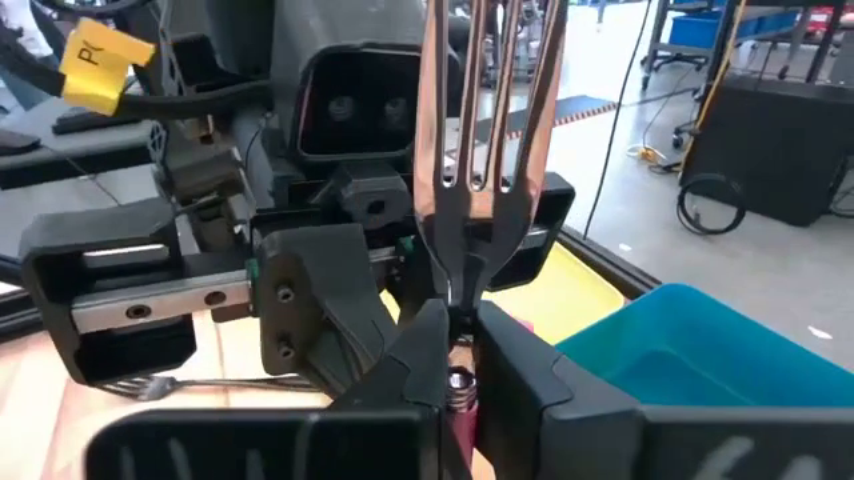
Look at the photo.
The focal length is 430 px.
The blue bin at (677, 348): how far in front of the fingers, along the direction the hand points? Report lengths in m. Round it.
0.22 m
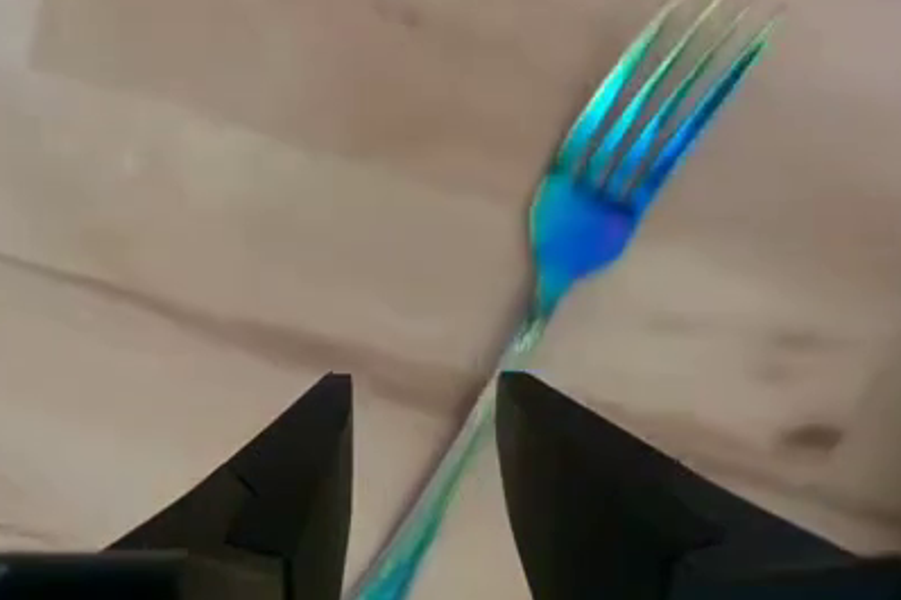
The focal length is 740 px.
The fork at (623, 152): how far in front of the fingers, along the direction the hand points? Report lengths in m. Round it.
0.07 m
